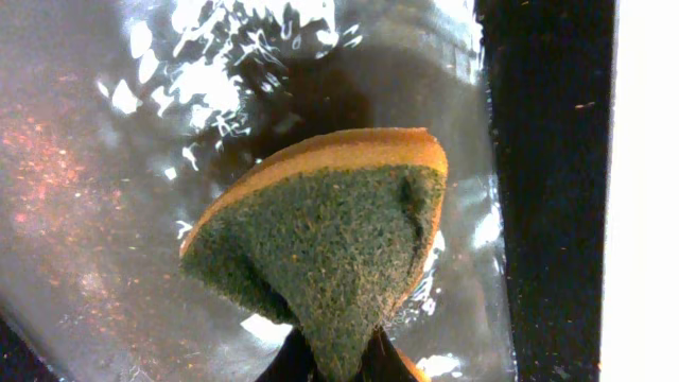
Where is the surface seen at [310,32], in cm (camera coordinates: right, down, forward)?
(-0.7, -4.2, 9.3)

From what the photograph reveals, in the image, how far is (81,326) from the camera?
12.0cm

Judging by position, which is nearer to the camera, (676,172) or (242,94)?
(242,94)

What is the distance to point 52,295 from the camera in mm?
114

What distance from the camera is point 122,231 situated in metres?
0.11

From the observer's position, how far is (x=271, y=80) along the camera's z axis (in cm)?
9.6

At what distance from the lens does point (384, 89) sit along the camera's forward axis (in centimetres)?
10.0

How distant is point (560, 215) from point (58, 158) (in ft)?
0.47

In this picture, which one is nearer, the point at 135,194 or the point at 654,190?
the point at 135,194

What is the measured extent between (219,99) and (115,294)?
0.08 meters

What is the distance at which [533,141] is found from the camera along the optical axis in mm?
93

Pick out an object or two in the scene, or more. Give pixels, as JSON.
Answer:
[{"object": "sponge", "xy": [329, 244]}]

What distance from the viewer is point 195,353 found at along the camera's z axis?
0.430 ft

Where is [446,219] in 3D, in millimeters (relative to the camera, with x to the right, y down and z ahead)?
(39, 11, 123)

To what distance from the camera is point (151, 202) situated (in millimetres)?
106

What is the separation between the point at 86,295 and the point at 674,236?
0.23 meters

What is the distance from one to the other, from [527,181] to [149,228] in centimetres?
11.7

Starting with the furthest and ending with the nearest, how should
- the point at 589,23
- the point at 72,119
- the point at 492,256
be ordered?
the point at 492,256 → the point at 72,119 → the point at 589,23
